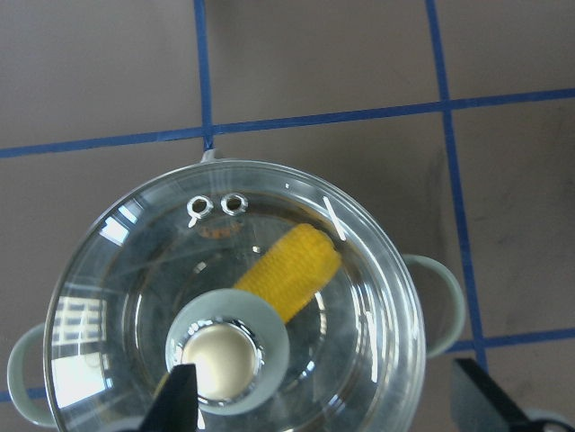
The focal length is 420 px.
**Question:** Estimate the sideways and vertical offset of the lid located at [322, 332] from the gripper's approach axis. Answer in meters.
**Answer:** Right: 0.015 m and down: 0.060 m

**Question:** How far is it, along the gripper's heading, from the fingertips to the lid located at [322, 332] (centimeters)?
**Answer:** 19.4 cm

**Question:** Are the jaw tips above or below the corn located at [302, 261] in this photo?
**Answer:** Below

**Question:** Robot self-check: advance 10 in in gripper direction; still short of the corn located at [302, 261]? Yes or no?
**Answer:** No

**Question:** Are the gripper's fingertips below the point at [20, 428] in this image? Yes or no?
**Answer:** No

